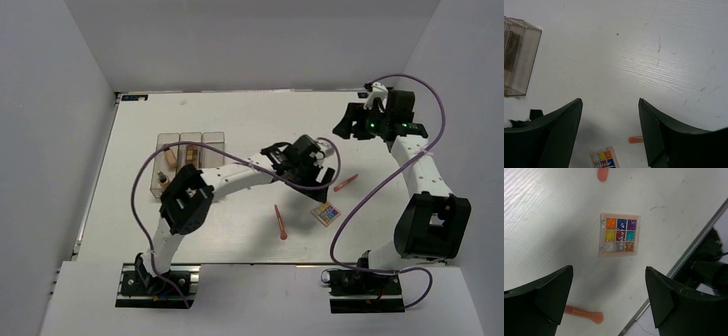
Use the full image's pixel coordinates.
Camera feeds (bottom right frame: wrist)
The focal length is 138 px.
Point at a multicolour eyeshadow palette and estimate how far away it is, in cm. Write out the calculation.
Position in the image: (619, 234)
Opposite edges: (619, 256), (620, 214)
Apparent span = sqrt((620 - 619)**2 + (256 - 214)**2) = 42 px
Actual span ~ 7.2 cm
Distance from the camera = focal length * actual span / apparent span = 138 * 7.2 / 42 = 23.7 cm
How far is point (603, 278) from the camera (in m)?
0.25
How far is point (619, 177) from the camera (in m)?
0.21
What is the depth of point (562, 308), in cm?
12.3
